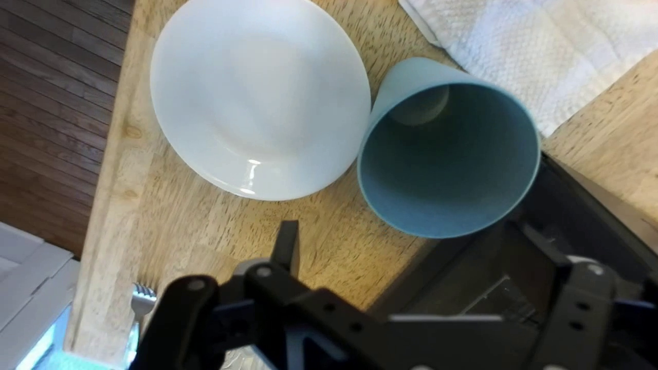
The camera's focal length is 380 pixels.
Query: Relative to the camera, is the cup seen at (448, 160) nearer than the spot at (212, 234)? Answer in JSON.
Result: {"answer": true}
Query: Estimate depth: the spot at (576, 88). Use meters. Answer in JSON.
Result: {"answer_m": 0.287}
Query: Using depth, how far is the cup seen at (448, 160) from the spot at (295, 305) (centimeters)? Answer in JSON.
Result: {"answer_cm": 20.0}
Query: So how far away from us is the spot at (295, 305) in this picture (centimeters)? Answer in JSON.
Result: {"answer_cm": 9.2}
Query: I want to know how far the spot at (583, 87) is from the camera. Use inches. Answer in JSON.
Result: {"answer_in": 11.3}
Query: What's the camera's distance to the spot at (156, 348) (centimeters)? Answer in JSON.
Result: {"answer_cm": 8.4}
